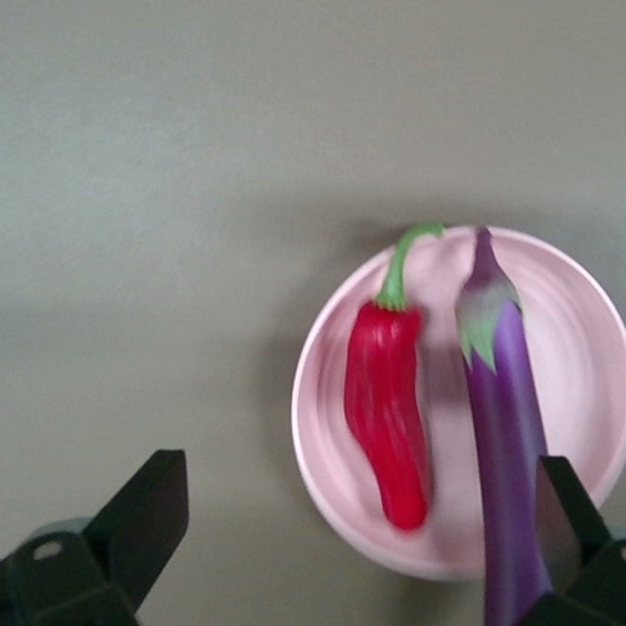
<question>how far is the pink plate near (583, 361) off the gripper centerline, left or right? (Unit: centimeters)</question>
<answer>Right 12.0cm.</answer>
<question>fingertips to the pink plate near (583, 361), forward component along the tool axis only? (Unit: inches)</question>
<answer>7.5in.</answer>
